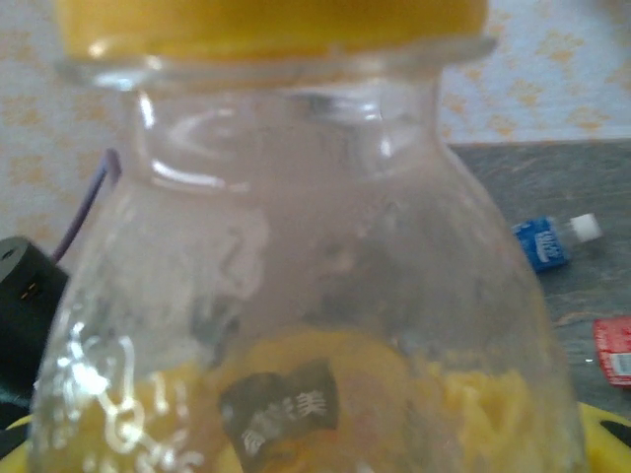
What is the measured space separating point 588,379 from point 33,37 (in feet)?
2.846

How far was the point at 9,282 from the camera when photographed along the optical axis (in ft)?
0.531

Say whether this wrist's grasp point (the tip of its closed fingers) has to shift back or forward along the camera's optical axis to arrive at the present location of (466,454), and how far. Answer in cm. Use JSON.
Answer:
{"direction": "back", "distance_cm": 3.3}

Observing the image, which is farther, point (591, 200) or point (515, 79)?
point (515, 79)

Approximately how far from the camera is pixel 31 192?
2.039 feet

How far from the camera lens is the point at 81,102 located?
0.631 m

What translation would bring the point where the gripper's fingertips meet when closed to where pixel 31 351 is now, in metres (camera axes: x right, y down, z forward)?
(-0.128, 0.017, 0.075)

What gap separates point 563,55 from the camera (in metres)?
0.499

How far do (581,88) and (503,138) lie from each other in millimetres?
183

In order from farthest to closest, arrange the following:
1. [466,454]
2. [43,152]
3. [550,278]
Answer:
[43,152] > [550,278] > [466,454]

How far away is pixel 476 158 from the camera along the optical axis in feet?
2.370

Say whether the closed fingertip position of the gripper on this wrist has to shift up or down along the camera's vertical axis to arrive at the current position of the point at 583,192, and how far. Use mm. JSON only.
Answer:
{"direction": "up", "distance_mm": 91}

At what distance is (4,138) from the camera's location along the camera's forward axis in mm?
593

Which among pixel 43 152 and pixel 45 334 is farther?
pixel 43 152

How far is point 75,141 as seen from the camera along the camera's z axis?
637 mm

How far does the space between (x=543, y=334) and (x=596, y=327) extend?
0.231 feet

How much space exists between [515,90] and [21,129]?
30.58 inches

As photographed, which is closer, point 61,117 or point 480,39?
point 480,39

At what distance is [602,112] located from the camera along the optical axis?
0.530 meters

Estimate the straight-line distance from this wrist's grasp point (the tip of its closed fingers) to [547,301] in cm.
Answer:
46.8

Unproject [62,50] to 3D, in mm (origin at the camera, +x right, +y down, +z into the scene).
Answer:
(-409, -291, 607)

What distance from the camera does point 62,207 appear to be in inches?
25.44

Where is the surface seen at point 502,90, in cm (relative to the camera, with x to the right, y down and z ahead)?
(29.2, -22.9, 61.1)

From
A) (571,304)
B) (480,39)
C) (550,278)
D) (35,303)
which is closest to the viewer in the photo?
(35,303)

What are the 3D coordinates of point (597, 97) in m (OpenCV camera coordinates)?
(0.376, -0.184, 0.515)

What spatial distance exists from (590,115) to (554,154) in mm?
73

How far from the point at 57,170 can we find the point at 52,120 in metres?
0.080
